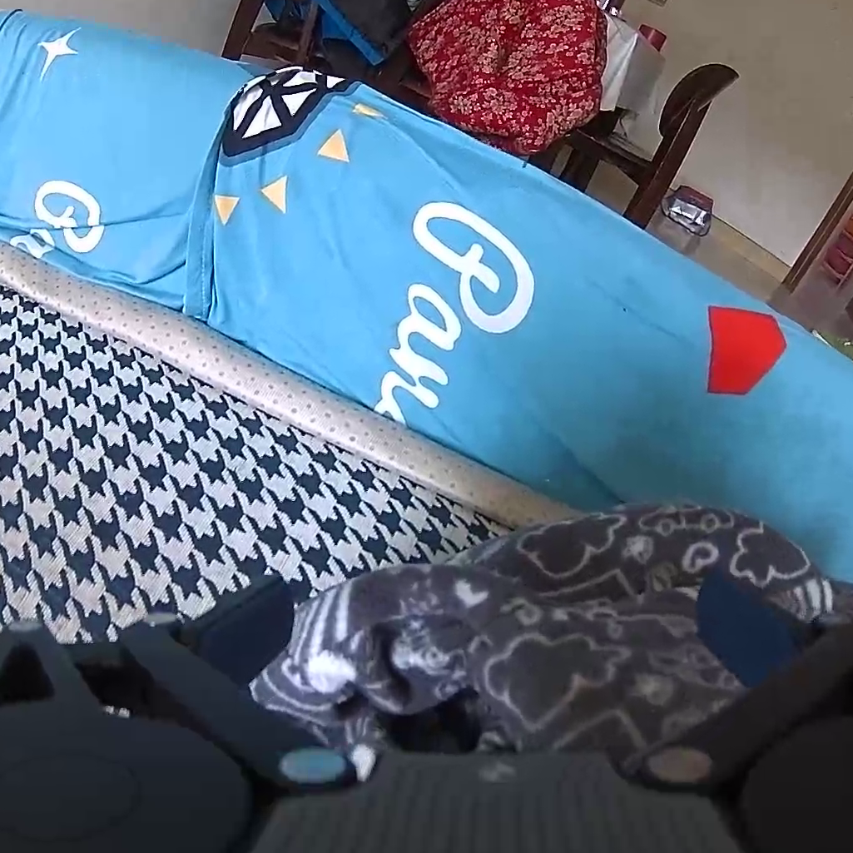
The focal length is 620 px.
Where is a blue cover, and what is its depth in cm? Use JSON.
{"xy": [315, 263], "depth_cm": 35.1}
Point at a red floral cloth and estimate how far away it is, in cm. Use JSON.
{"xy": [507, 30], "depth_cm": 101.3}
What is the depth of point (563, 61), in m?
1.037
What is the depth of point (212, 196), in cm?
33.3
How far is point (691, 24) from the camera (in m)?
2.986
